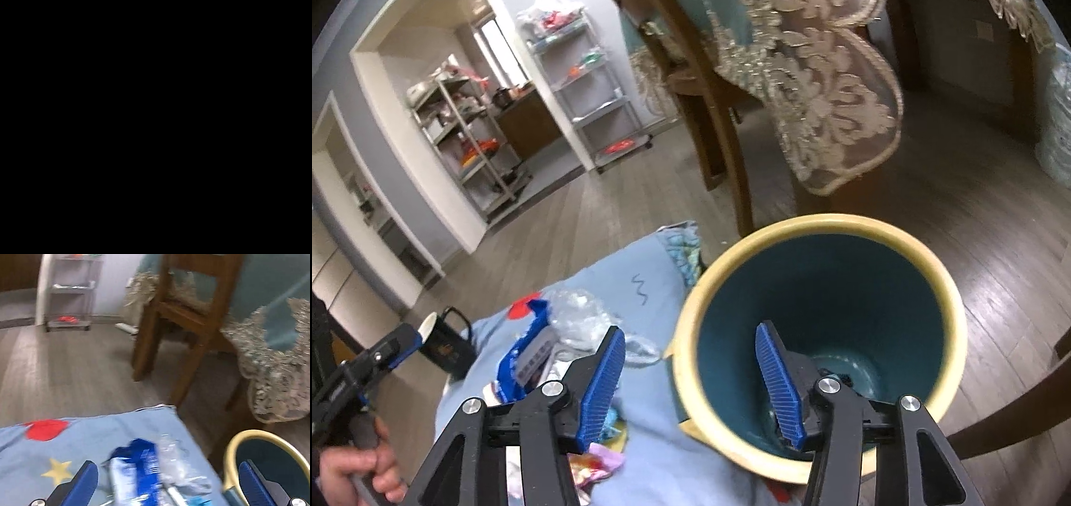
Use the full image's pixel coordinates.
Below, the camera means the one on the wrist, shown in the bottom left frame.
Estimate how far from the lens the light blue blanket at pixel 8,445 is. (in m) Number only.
0.259
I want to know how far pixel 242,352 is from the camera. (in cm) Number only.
50.9
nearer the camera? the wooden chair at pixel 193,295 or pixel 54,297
wooden chair at pixel 193,295
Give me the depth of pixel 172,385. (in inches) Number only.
41.3
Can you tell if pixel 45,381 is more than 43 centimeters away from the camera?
yes
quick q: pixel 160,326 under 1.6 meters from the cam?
yes
